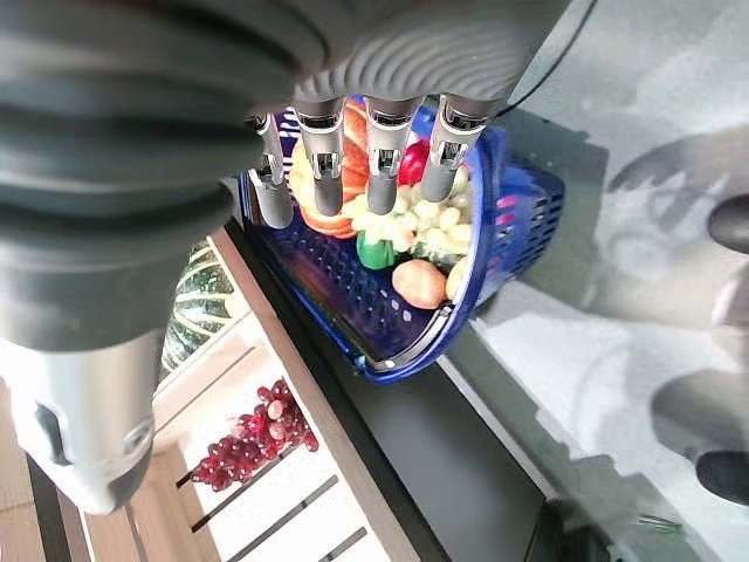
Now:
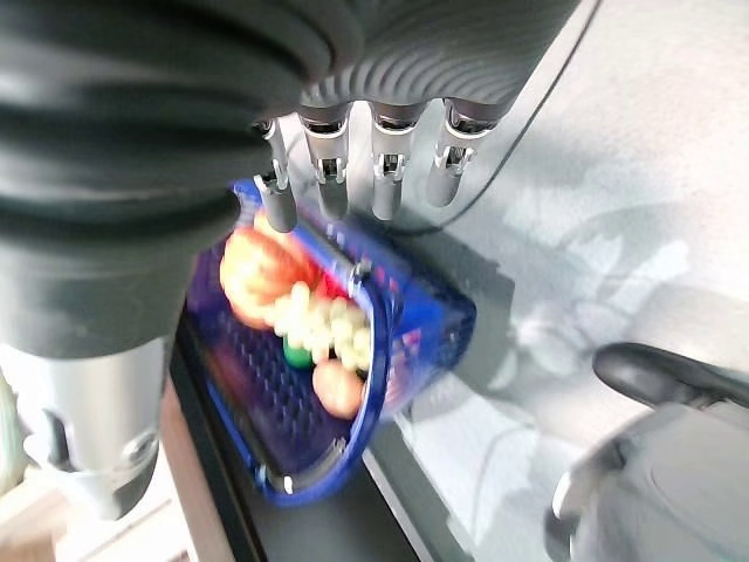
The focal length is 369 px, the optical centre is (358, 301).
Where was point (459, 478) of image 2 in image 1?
[546, 371]
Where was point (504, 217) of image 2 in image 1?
[595, 75]
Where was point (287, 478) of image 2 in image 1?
[388, 361]
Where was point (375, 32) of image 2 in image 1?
on the gripper
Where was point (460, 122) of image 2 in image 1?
on the gripper
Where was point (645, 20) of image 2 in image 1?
out of view
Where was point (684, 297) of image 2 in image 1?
out of view
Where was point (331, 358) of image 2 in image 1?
[410, 257]
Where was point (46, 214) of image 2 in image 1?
on the gripper
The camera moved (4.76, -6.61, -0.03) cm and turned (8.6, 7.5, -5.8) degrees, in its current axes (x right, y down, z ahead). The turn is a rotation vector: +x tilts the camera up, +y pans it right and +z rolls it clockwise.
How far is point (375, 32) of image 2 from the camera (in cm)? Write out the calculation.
Match in image 1: it moves with the camera, so can't triangulate
Depth by eye ≈ 6.5 cm
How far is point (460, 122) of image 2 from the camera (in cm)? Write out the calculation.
Match in image 1: it moves with the camera, so can't triangulate
Depth by eye ≈ 13.2 cm
